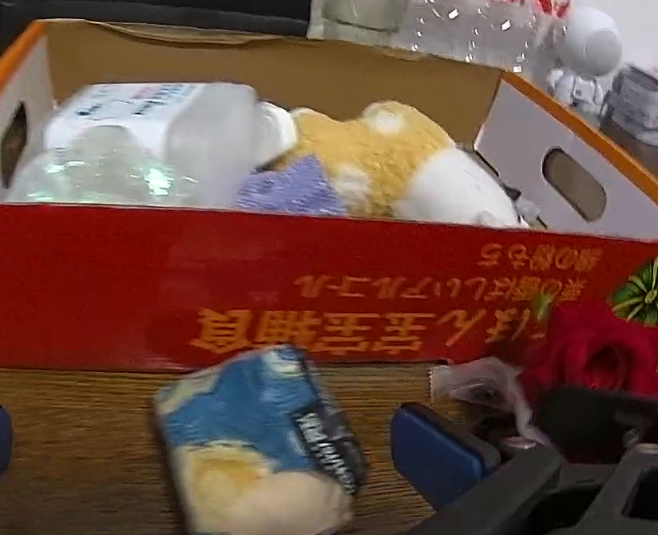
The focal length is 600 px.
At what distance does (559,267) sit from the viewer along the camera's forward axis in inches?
8.67

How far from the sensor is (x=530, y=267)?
21.6 cm

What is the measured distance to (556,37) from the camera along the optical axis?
1.984 ft

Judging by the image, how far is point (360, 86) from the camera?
402mm

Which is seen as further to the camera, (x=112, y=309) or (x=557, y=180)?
(x=557, y=180)

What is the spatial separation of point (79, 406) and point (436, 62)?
0.335 metres

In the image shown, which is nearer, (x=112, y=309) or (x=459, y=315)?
(x=112, y=309)

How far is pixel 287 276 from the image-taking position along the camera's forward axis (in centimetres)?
18.9

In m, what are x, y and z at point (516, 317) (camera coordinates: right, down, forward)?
(0.076, 0.020, 0.233)

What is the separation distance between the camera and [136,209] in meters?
0.161

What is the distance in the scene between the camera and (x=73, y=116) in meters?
0.230

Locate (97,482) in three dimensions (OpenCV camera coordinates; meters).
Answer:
(-0.069, 0.067, 0.165)

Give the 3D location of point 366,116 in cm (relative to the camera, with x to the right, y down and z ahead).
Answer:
(2.1, -7.9, 30.9)

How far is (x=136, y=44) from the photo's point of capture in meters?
0.345

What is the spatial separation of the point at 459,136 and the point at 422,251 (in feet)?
0.910

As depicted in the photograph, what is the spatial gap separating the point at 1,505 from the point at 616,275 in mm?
244

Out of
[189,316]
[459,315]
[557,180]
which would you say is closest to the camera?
[189,316]

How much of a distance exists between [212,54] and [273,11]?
12.4cm

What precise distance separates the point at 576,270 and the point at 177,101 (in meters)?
0.177

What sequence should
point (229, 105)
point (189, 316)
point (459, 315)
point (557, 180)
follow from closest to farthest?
point (189, 316)
point (459, 315)
point (229, 105)
point (557, 180)

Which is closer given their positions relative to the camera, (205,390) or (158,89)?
(205,390)

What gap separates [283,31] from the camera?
0.468 m

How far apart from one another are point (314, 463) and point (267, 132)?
0.159 m
